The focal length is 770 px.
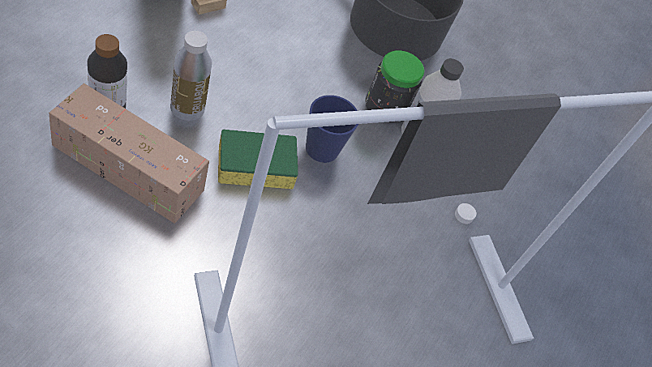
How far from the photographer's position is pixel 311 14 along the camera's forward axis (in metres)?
1.30

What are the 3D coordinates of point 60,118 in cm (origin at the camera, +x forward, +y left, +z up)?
(98.0, 33.8, 8.2)

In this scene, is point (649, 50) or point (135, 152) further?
point (649, 50)

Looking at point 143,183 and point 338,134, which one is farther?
point 338,134

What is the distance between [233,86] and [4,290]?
0.45 m

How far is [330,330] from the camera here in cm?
97.3

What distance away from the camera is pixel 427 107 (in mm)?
652

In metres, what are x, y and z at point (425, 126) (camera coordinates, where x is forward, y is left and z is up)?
(0.663, -0.085, 0.049)

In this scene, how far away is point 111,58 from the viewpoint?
1.00 meters

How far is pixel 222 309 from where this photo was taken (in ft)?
2.87

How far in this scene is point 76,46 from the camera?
1145 mm

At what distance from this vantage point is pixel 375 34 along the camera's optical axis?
4.116 feet

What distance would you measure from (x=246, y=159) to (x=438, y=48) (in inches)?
17.12

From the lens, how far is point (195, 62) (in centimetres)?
102.7

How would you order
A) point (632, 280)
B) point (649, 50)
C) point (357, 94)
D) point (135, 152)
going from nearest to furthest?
point (135, 152) → point (632, 280) → point (357, 94) → point (649, 50)

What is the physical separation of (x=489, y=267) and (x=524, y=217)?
0.411 feet

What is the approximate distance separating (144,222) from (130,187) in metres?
0.05
